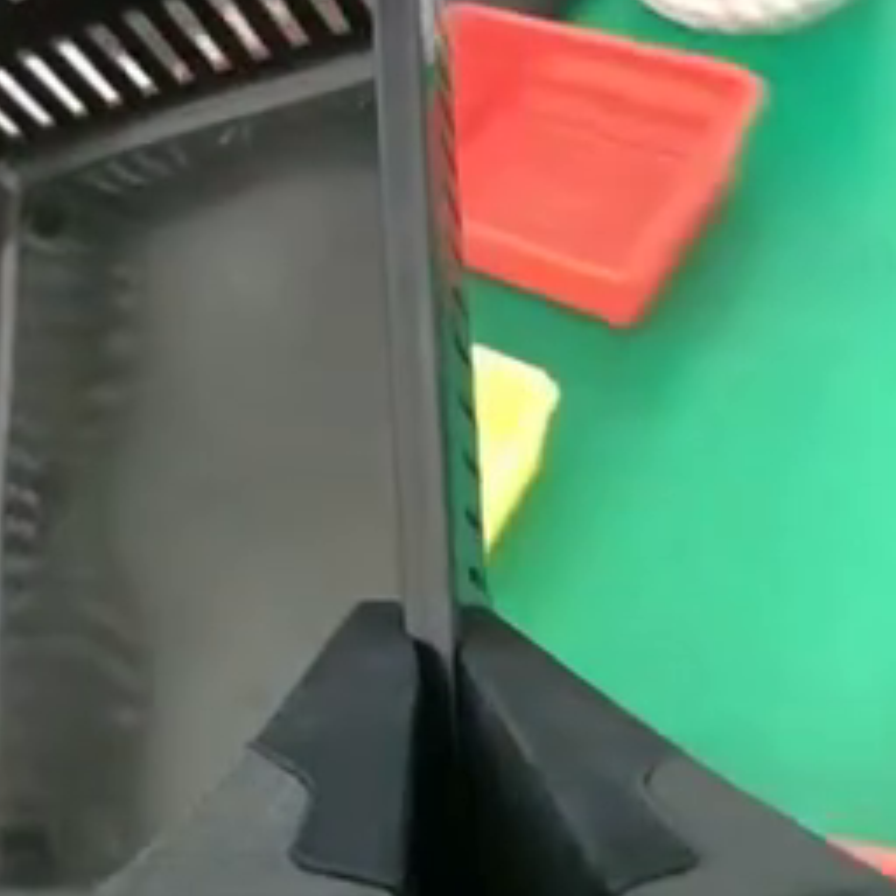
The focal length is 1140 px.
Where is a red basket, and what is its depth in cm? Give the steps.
Pixel: (596, 120)
Edge pixels: (549, 294), (610, 35)
Size in the image = sqrt((610 - 549)^2 + (294 - 35)^2) = 266 px
True size ≈ 11.9 cm
Depth = focal length * true size / size in the image = 1140 * 11.9 / 266 = 51.0 cm
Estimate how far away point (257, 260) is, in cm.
19.1
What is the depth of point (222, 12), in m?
0.19
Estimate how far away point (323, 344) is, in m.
0.18
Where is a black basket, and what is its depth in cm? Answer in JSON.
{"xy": [54, 435], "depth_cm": 19.9}
